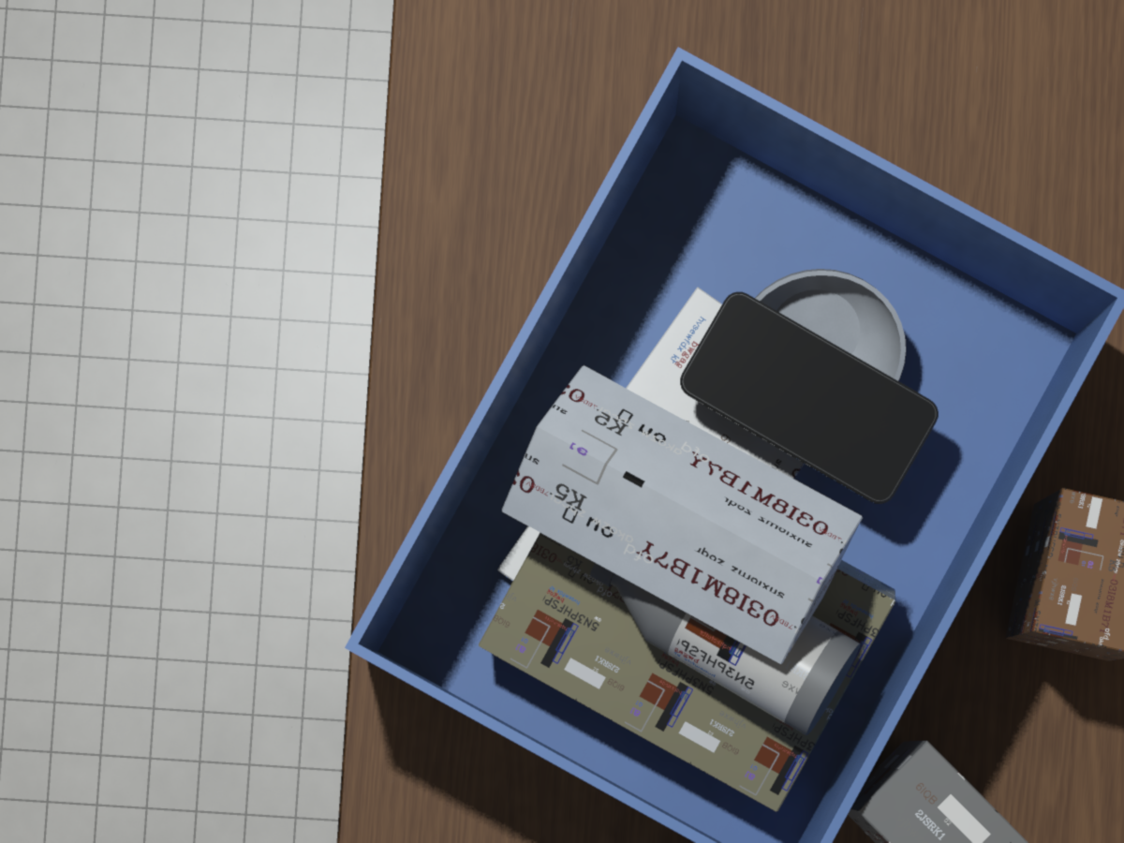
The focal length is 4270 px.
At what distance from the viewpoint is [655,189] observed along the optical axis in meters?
2.70

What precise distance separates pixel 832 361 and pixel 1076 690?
270 millimetres

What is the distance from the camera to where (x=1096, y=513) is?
2.52 metres

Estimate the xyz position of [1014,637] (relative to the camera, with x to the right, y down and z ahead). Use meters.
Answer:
(0.280, 0.134, 2.643)

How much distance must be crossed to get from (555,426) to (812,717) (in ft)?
0.76

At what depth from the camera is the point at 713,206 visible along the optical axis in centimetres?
270.3

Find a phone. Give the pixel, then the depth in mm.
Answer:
(808, 397), 2604 mm

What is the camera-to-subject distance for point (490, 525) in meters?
2.69

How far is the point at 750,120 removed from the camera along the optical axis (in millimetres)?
2569

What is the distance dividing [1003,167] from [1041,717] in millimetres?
349

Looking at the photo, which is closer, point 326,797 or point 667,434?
point 667,434

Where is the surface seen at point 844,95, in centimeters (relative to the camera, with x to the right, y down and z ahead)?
(17.9, -20.7, 271.1)

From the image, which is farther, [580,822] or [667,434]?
[580,822]

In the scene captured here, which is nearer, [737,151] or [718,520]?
[718,520]

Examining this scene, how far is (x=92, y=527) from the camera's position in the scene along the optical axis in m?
3.49

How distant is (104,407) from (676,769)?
96.1 centimetres

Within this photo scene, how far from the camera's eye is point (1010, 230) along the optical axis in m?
2.48

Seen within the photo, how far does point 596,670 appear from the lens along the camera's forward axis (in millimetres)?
2604
